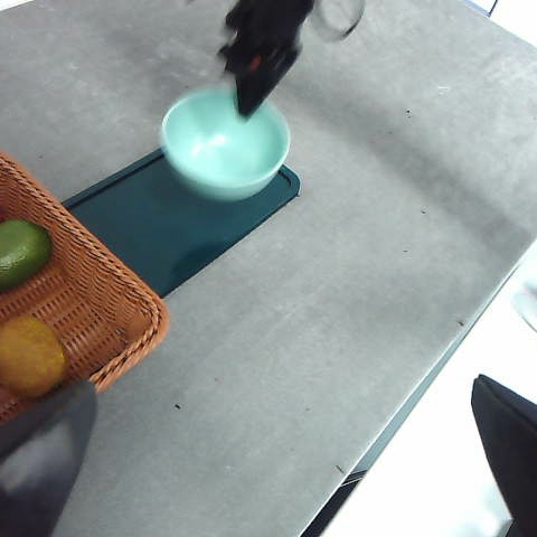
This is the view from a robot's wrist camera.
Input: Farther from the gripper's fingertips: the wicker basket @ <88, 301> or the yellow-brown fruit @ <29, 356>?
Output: The wicker basket
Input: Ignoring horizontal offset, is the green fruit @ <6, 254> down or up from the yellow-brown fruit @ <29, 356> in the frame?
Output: Up
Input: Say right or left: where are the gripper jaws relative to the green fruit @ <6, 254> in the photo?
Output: Right
